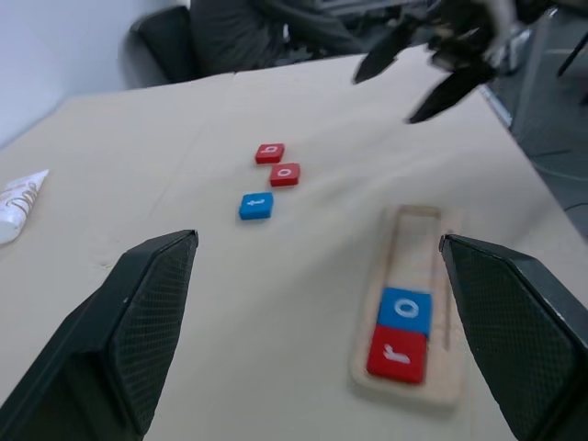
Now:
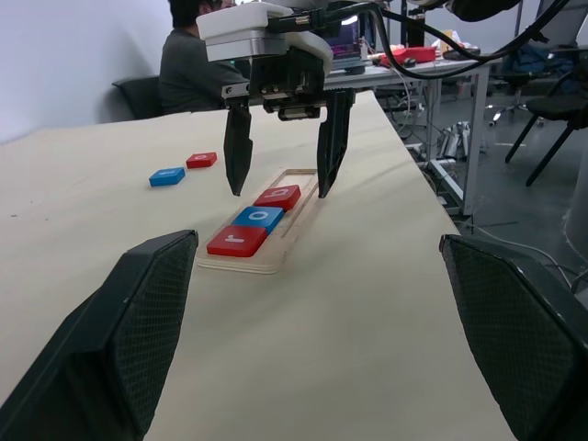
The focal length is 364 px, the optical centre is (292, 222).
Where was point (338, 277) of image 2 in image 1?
hidden
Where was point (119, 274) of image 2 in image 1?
on the gripper
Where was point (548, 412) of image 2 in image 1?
on the gripper
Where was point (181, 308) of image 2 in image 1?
on the gripper
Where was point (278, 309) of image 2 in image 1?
out of view
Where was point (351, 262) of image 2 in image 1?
hidden
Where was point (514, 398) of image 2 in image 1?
on the gripper
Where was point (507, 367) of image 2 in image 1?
on the gripper
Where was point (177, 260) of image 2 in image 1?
on the gripper
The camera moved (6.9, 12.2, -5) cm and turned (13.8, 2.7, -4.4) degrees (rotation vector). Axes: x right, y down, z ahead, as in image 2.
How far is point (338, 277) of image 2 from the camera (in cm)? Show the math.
Same point in image 1: hidden, so can't triangulate
Estimated depth ≈ 21.5 cm
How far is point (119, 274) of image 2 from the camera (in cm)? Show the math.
Same point in image 1: it moves with the camera, so can't triangulate
Estimated depth ≈ 7.0 cm
